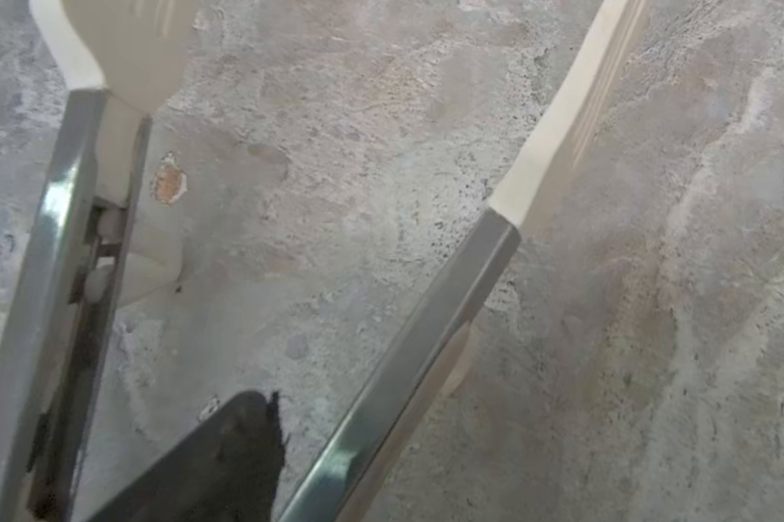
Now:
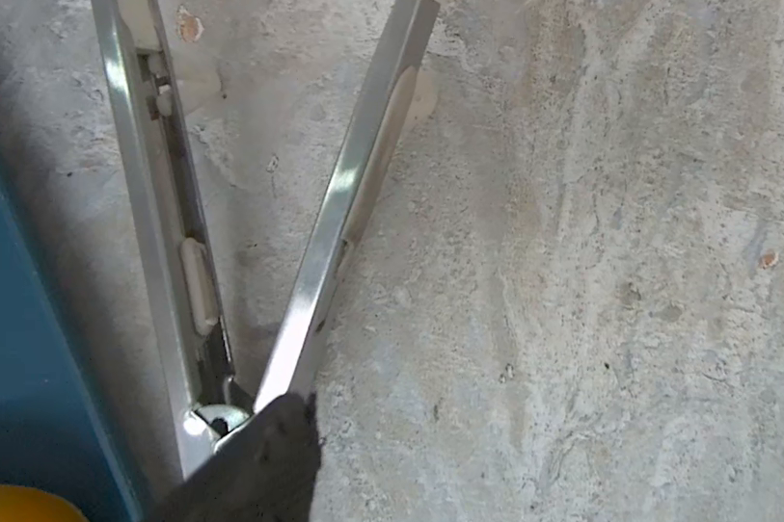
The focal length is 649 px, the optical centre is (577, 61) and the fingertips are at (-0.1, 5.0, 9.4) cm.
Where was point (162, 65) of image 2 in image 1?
[117, 228]
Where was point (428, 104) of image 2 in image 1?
[458, 376]
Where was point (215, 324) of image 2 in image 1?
out of view
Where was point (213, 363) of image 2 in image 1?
out of view
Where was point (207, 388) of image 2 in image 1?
out of view
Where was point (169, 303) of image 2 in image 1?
out of view
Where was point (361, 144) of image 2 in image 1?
[374, 417]
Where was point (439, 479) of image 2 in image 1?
out of view
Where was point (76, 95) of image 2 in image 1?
out of view
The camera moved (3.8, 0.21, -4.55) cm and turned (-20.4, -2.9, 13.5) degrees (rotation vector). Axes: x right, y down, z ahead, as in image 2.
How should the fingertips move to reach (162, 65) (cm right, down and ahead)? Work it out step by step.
In image 1: (117, 228)
Lens distortion: small, but non-square pixels can throw off triangulation
Depth ~ 18.8 cm
Right of the camera = (x - centre x) * depth / focal length = (162 - 577) * 18.8 / 649 = -12.0 cm
Down from the camera = (y - centre y) * depth / focal length = (65 - 61) * 18.8 / 649 = 0.1 cm
Offset = (right, down, depth) - fingertips = (-12.0, 0.1, 18.8) - (-0.1, 5.0, 9.4) = (-11.9, -4.9, 9.4) cm
Is that point where the fingertips would close? no
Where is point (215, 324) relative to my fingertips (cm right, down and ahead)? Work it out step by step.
In image 1: out of view, so can't triangulate
Depth ~ 18.0 cm
Right of the camera ~ -10.0 cm
Down from the camera ~ 6.7 cm
Offset = (right, down, depth) - fingertips = (-10.0, 6.7, 18.0) - (-0.1, 5.0, 9.4) = (-9.9, 1.7, 8.6) cm
Is that point where the fingertips would close? no
